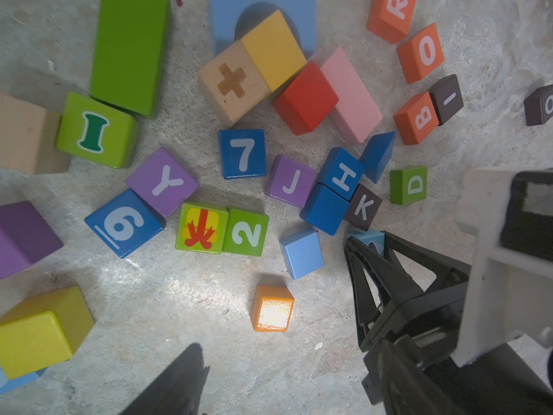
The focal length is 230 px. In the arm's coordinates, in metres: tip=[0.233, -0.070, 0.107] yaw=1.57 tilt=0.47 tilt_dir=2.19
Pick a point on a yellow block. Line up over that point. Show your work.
Yellow block: at (38, 333)
Where the gripper would land: (246, 262)
Error right in the picture ≈ -0.115 m
Error up in the picture ≈ -0.010 m
Picture right, in the arm's axes = (cos(yaw), sin(yaw)) = (cos(1.57), sin(1.57)) = (0.001, 1.000)
Picture up, in the arm's axes = (-sin(yaw), cos(yaw)) = (-1.000, 0.001)
Move = error right * picture right + error up * picture up = -0.115 * (0.001, 1.000) + (-0.010) * (-1.000, 0.001) = (0.010, -0.115) m
Target = tip + move = (0.233, -0.070) + (0.010, -0.115) = (0.243, -0.185) m
Distance to move = sqrt(0.010^2 + (-0.115)^2) = 0.115 m
Lined up before moving (within 0.02 m)? 0.115 >= 0.02, so no
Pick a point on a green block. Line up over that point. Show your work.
Green block: at (99, 131)
Where the gripper would land: (246, 262)
Error right in the picture ≈ -0.077 m
Error up in the picture ≈ 0.086 m
Picture right, in the arm's axes = (cos(yaw), sin(yaw)) = (cos(1.57), sin(1.57)) = (0.001, 1.000)
Picture up, in the arm's axes = (-sin(yaw), cos(yaw)) = (-1.000, 0.001)
Move = error right * picture right + error up * picture up = -0.077 * (0.001, 1.000) + 0.086 * (-1.000, 0.001) = (-0.086, -0.077) m
Target = tip + move = (0.233, -0.070) + (-0.086, -0.077) = (0.147, -0.147) m
Distance to move = sqrt((-0.086)^2 + (-0.077)^2) = 0.115 m
Lined up before moving (within 0.02 m)? 0.115 >= 0.02, so no
